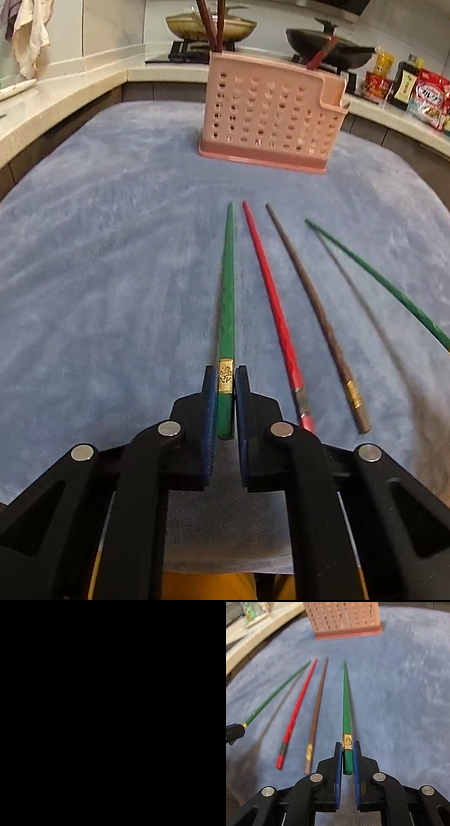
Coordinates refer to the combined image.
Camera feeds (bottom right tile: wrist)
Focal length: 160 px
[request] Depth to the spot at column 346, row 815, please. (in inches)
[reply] 5.5 in.
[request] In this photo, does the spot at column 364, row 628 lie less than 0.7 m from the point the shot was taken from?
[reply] Yes.
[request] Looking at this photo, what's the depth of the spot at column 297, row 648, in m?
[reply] 0.398 m.
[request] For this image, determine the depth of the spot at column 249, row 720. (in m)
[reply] 0.212 m.
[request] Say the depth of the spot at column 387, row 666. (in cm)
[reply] 25.9 cm.
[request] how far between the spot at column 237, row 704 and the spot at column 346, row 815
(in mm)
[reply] 327 mm.
